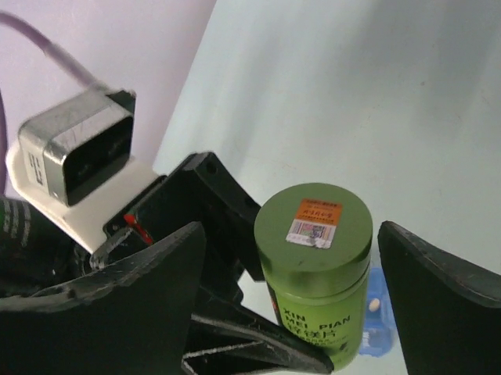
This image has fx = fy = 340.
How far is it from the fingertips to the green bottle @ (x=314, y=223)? 1.6 cm.
